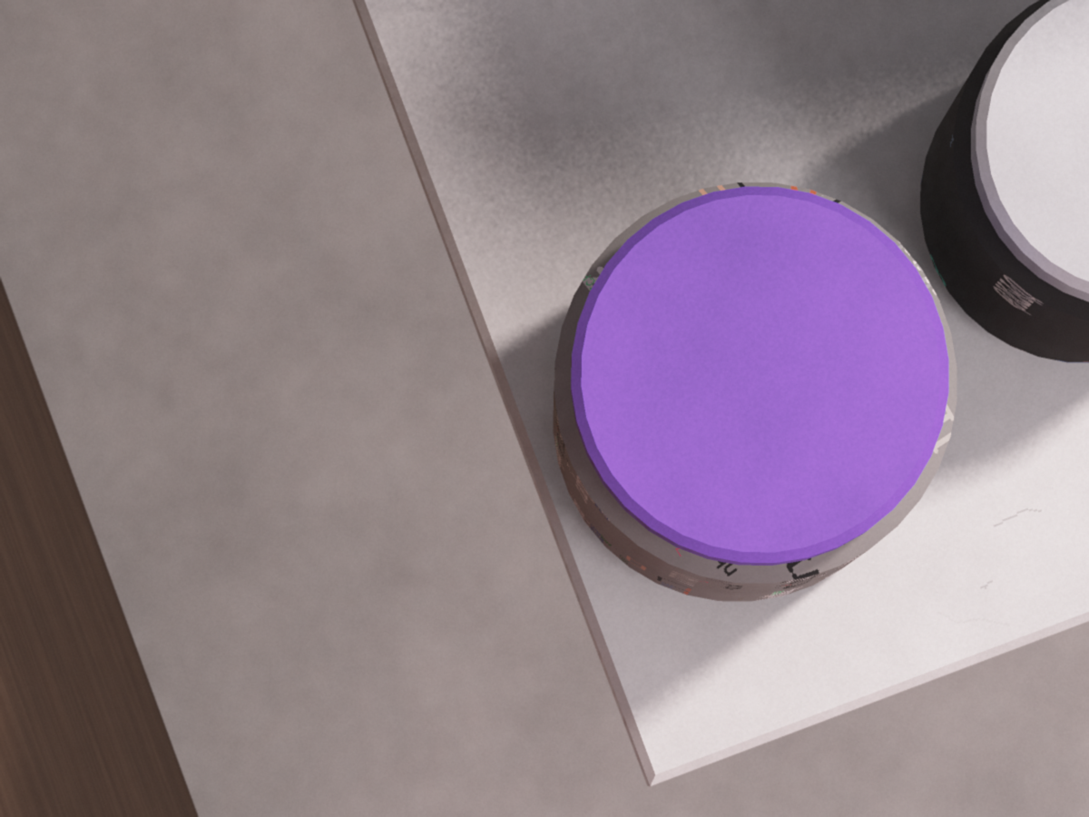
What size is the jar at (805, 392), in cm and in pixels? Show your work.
True size ≈ 8.2 cm
Edge pixels: (554, 392), (956, 392)
Size in pixels = 956 − 554 = 402 px
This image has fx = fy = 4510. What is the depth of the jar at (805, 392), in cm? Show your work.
Distance = focal length × true size / size in pixels = 4510 × 8.2 / 402 = 92.0 cm
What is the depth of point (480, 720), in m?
1.828
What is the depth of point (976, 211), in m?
0.930
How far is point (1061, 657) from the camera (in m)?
1.830
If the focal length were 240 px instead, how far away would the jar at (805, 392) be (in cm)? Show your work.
Distance = focal length × true size / size in pixels = 240 × 8.2 / 402 = 4.9 cm
